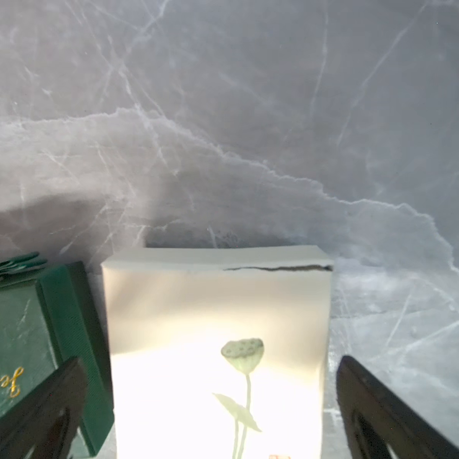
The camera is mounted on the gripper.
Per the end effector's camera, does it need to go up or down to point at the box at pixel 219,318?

Should be up.

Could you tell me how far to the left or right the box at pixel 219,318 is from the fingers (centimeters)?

For the box at pixel 219,318: 0.3 cm to the right.

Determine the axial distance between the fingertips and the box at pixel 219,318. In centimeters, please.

About 0.9 cm, forward only.

